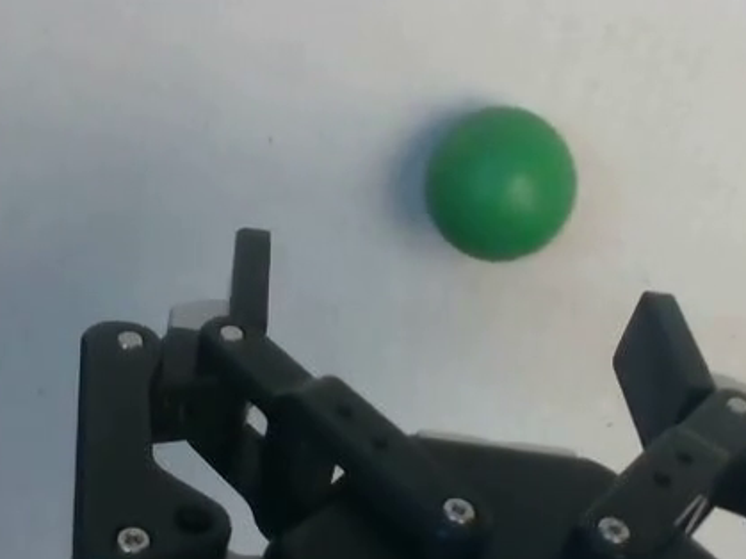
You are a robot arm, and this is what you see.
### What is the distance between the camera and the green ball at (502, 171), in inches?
roughly 11.8 inches

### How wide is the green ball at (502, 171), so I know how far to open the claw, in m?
roughly 0.042 meters

